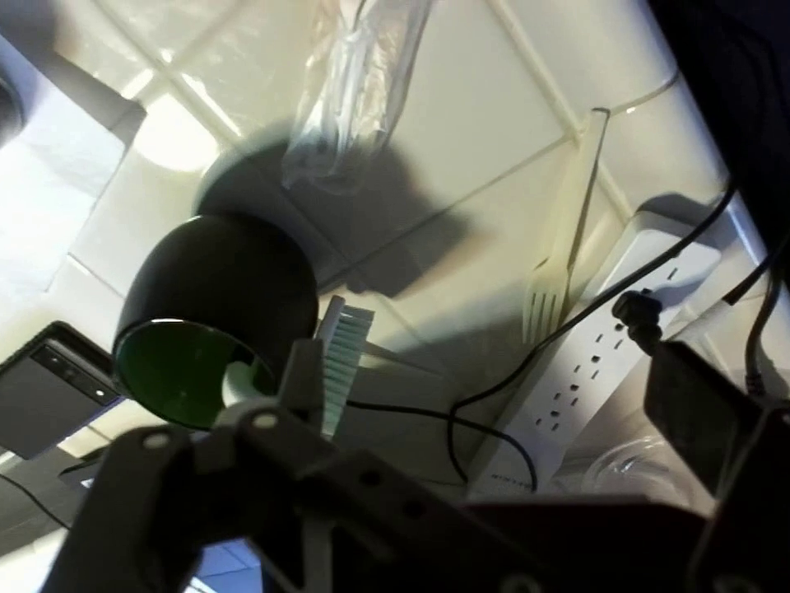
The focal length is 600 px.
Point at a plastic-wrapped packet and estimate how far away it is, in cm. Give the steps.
Pixel: (368, 30)
Endpoints: (305, 81), (403, 103)
Apparent size = sqrt((403 - 305)^2 + (103 - 81)^2) = 100 px
True size: about 5.2 cm
Depth = focal length * true size / apparent size = 600 * 5.2 / 100 = 31.2 cm
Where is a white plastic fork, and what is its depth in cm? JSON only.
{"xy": [550, 274], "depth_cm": 37.1}
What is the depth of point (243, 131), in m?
0.339
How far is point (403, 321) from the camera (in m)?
0.412
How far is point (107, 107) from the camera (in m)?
0.340
